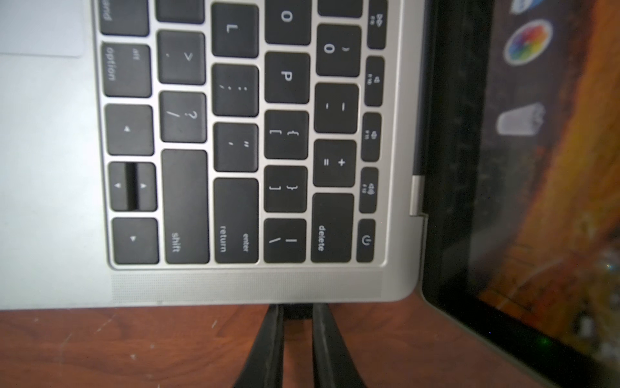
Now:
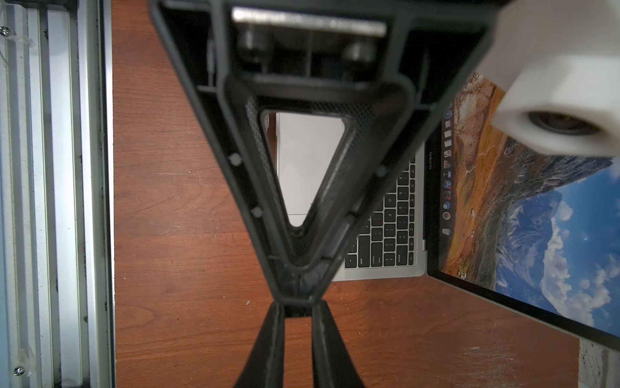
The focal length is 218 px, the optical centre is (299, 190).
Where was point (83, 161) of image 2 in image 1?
out of view
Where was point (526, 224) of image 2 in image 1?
out of view
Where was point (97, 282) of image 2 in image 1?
out of view
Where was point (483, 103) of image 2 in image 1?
out of view
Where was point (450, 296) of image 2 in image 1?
[493, 359]
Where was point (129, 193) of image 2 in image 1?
out of view
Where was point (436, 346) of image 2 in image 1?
out of view
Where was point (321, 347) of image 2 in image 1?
on the gripper
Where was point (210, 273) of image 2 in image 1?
out of view
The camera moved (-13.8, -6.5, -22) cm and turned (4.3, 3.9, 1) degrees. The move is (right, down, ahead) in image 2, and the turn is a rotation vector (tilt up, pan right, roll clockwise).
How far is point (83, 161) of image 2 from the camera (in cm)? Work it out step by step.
In image 1: out of view, so can't triangulate
Depth ~ 25.4 cm
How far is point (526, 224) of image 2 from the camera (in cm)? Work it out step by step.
In image 1: out of view, so can't triangulate
Depth ~ 20.9 cm
